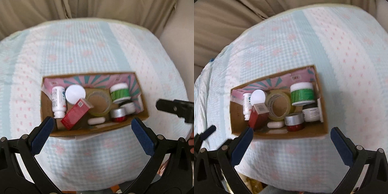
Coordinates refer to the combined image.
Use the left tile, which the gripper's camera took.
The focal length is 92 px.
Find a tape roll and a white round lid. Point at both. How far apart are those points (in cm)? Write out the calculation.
Tape roll: pixel (99, 105), depth: about 31.0 cm
White round lid: pixel (75, 93), depth: about 28.5 cm
Gap across the image: about 8.4 cm
Depth gap = 31.0 - 28.5 = 2.5 cm
Total distance = sqrt(gap across the image^2 + depth gap^2) = sqrt(8.4^2 + 2.5^2) = 8.8 cm
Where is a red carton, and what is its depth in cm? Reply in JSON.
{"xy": [76, 114], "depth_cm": 24.2}
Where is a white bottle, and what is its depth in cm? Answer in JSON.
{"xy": [58, 102], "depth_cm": 26.2}
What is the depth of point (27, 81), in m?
0.319
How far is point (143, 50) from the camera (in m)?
0.470
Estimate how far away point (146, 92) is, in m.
0.362
